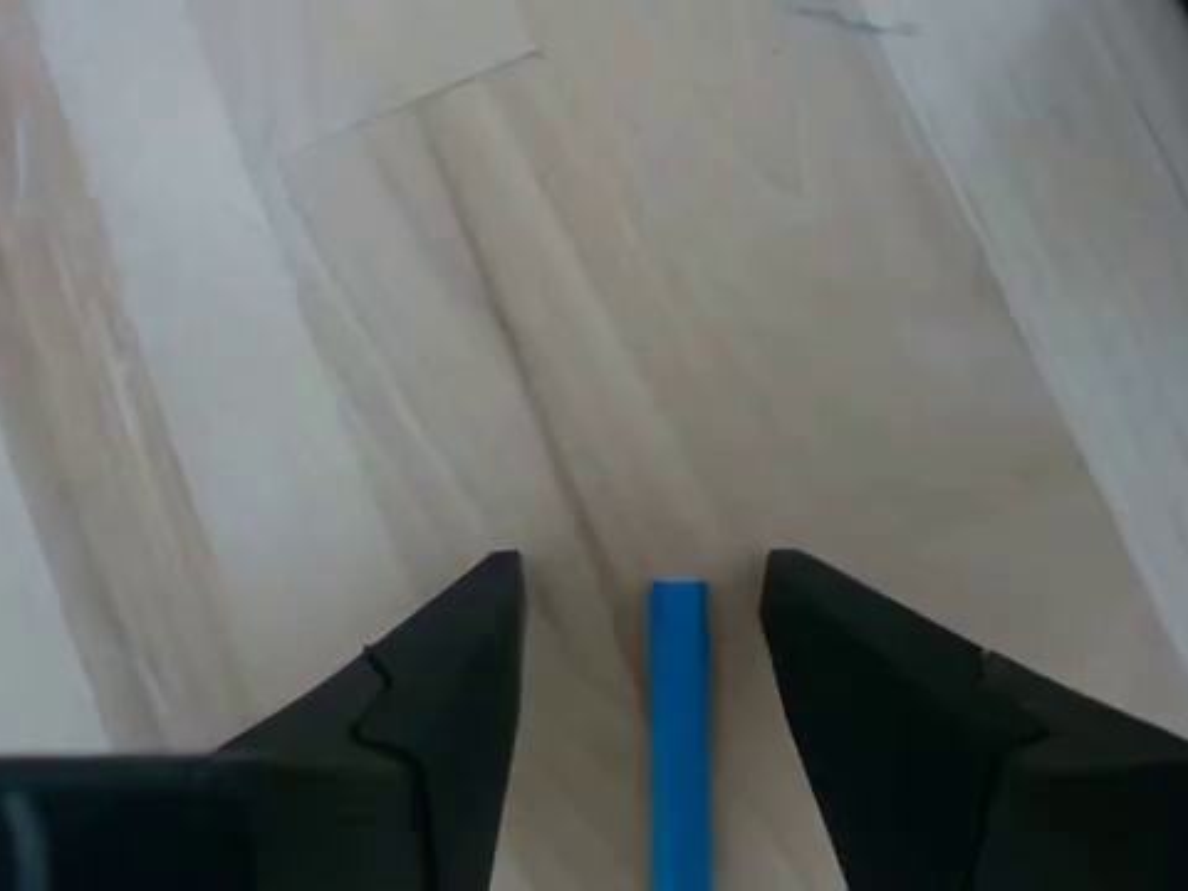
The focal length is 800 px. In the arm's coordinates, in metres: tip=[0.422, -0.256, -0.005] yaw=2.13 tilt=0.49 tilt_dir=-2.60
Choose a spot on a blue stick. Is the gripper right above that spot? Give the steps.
Blue stick: pixel (676, 728)
Going straight down, the gripper lands at: (654, 592)
Offset right in the image ≈ 0.002 m
Offset up in the image ≈ -0.017 m
Image right, in the arm's axes = (cos(yaw), sin(yaw)) = (cos(2.13), sin(2.13)) = (-0.531, 0.848)
Image up, in the arm's axes = (-sin(yaw), cos(yaw)) = (-0.848, -0.531)
Move = offset right × image right + offset up × image up = 0.002 × (-0.531, 0.848) + (-0.017) × (-0.848, -0.531) = (0.013, 0.011) m
Goal = tip + move = (0.422, -0.256) + (0.013, 0.011) = (0.435, -0.245) m
Distance to move = √(0.013² + 0.011²) = 0.017 m
Lined up (within 0.02 m)? 0.017 < 0.02, so yes
